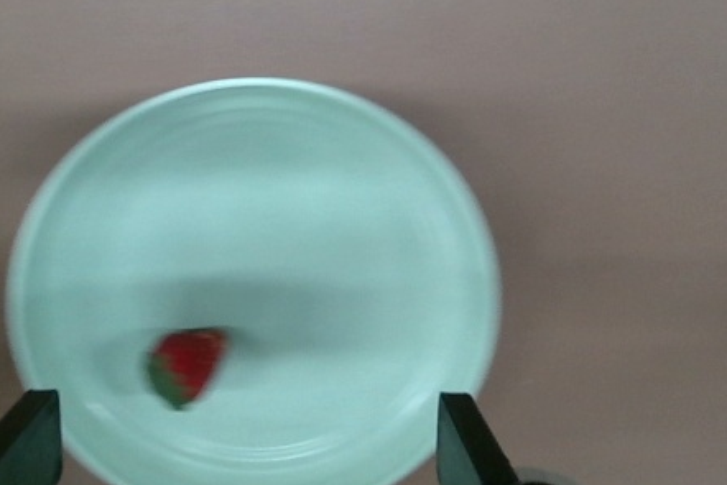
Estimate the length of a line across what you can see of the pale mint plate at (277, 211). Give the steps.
Real span ≈ 19.7 cm
Edges: (9, 301), (499, 301)
Span in the image = 499 - 9 = 490 px
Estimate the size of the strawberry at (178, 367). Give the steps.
Real span ≈ 3.5 cm
Edges: (158, 393), (211, 327)
Span in the image = √((211 - 158)² + (393 - 327)²) = 85 px
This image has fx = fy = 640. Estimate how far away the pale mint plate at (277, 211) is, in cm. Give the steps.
Depth = focal length × real span / span in the image = 640 × 19.7 / 490 = 25.7 cm
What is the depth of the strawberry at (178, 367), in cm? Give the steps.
Depth = focal length × real span / span in the image = 640 × 3.5 / 85 = 26.4 cm
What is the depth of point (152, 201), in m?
0.27
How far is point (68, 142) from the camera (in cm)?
26.6
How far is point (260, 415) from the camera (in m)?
0.29
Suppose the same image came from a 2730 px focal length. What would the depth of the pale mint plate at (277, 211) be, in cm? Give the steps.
Depth = focal length × real span / span in the image = 2730 × 19.7 / 490 = 109.8 cm
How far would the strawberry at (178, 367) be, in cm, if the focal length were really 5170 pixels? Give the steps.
Depth = focal length × real span / span in the image = 5170 × 3.5 / 85 = 212.9 cm
